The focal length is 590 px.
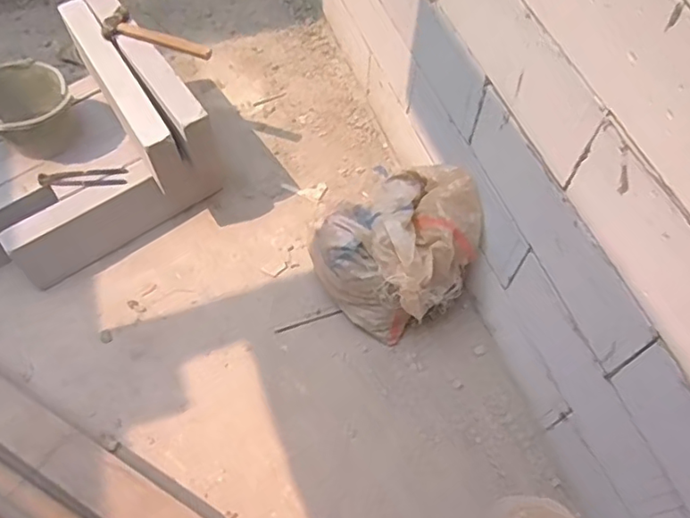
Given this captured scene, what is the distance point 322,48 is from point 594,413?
59.42 inches

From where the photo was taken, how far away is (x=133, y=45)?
1515mm

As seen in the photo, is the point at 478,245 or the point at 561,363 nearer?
the point at 561,363

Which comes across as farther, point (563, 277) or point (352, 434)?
point (352, 434)

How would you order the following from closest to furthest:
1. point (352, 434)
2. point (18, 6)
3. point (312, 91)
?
1. point (352, 434)
2. point (312, 91)
3. point (18, 6)

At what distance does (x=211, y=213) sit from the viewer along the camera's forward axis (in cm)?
171.1

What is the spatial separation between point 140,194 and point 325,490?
2.972ft

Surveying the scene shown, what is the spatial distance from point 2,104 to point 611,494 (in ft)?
5.615

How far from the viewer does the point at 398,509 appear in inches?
53.52

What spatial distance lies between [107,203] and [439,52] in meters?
0.935

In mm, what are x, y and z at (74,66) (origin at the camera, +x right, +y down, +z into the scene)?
(-916, -651, 1987)

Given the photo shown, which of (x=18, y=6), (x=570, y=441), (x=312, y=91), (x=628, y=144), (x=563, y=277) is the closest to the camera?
(x=628, y=144)

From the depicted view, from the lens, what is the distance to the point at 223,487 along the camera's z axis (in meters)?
1.358

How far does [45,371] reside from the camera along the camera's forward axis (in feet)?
4.777

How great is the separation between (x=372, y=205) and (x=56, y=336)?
2.870 ft

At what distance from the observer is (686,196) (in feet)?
2.588

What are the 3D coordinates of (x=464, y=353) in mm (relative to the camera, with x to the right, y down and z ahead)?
(311, 245, 1525)

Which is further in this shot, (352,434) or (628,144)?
(352,434)

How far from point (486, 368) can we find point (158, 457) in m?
0.831

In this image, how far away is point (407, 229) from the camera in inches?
52.47

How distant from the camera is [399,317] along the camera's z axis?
4.867 ft

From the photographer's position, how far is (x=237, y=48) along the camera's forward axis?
209.3cm

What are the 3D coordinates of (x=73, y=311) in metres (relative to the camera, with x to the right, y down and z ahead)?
(-0.713, 0.137, 1.540)
